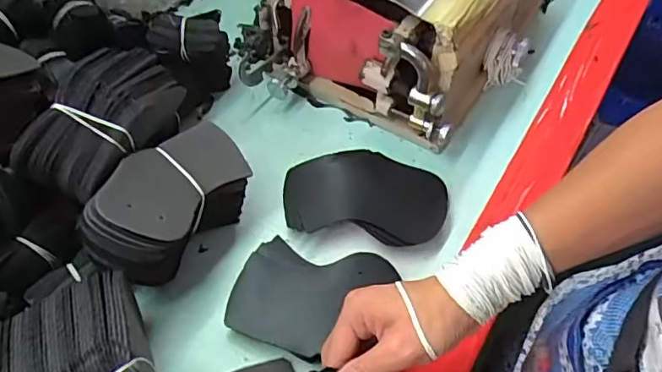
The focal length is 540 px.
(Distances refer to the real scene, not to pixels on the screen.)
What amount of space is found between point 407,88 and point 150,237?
0.980ft

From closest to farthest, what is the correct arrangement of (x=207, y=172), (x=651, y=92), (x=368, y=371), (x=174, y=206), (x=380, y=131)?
(x=368, y=371) < (x=174, y=206) < (x=207, y=172) < (x=380, y=131) < (x=651, y=92)

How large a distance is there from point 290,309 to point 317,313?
0.024m

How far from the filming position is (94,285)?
40.6 cm

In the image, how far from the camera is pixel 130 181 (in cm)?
44.9

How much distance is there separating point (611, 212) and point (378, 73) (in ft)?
0.919

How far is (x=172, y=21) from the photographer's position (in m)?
0.598

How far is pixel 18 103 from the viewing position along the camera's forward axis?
1.541ft

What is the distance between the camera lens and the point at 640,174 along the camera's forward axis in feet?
1.110

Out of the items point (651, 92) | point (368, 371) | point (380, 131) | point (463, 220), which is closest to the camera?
point (368, 371)

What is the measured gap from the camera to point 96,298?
0.391m

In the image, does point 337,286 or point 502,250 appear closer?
point 502,250

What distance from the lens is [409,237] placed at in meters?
0.516

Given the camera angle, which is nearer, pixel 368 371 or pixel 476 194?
pixel 368 371

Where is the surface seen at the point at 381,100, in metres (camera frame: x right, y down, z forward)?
(0.055, -0.093, 0.591)

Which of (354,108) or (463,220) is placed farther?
(354,108)

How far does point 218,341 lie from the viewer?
466 millimetres

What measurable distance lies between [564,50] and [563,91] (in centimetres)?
7.9

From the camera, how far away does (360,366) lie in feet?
1.191

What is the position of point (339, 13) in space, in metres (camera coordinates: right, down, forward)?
(0.009, -0.184, 0.578)

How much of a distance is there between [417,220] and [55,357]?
0.328m

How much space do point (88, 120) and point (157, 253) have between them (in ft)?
0.431

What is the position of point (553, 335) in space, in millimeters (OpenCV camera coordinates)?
(183, 123, 448)
